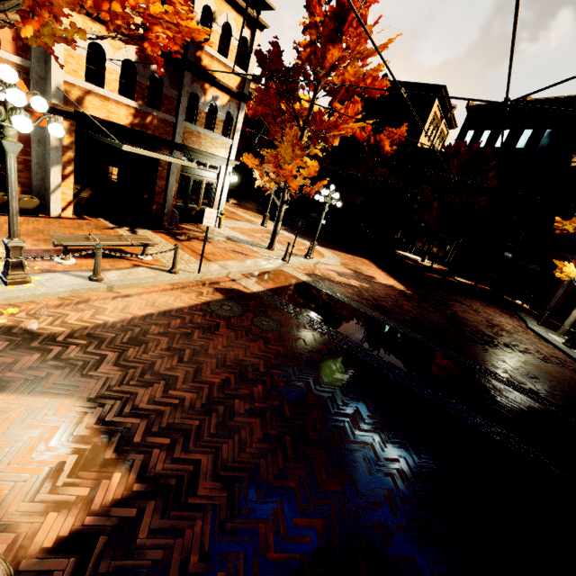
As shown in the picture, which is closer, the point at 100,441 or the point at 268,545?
the point at 268,545

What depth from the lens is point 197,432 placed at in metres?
4.02

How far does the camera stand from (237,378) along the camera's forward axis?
5258 millimetres

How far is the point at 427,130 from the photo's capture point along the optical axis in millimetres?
29922

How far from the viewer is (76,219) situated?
10094 millimetres

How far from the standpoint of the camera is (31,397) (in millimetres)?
3777

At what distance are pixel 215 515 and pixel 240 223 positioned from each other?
16.3 m

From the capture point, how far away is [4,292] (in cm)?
529

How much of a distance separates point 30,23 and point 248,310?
6223mm

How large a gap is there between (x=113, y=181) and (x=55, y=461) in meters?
20.9

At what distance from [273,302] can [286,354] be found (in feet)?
8.42

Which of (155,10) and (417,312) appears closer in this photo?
(155,10)

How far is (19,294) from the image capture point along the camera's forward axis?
5367 millimetres

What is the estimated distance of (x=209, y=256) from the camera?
1062 centimetres

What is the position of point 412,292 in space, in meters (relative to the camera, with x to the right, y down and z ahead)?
(6.68, 0.22, 15.43)

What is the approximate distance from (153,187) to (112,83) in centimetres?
366

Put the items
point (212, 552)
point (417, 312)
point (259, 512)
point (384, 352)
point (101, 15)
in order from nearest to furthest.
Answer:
point (212, 552) < point (259, 512) < point (101, 15) < point (384, 352) < point (417, 312)

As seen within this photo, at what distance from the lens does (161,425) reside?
396 cm

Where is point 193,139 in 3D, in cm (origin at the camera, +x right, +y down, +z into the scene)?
(-406, -634, 1233)

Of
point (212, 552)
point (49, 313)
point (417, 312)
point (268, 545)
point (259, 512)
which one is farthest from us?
point (417, 312)

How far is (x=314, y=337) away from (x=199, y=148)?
33.4 ft

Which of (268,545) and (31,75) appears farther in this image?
(31,75)

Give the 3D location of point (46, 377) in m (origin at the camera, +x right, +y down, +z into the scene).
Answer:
(-3.45, 1.28, 4.11)
